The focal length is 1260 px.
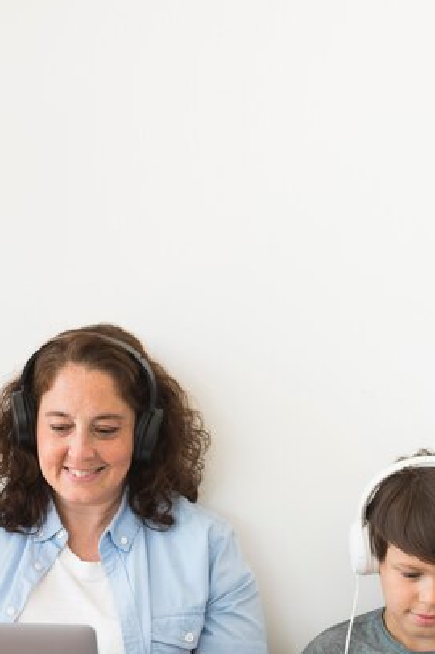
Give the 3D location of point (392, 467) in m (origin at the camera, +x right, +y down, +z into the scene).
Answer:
(0.24, 0.19, 1.69)

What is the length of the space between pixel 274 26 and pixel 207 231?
325 millimetres

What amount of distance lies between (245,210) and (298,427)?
0.34 metres

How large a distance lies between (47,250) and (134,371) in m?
0.27

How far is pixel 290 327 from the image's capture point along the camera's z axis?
6.34 feet

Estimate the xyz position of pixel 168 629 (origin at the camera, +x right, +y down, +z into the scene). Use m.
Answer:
(-0.07, 0.43, 1.79)

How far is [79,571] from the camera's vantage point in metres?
1.82

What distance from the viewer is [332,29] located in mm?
1920

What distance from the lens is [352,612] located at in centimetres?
193

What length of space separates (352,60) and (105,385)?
0.62 m

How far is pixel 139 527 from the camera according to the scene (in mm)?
1852

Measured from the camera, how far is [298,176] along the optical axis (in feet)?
6.32

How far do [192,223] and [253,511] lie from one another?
1.50 ft

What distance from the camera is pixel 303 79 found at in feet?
6.31

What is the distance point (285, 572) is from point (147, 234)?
569 millimetres

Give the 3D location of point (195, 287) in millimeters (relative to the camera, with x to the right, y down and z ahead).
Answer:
(-34, -61, 1951)

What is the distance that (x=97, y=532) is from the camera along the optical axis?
6.08 ft

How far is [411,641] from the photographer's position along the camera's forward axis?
1.75 meters
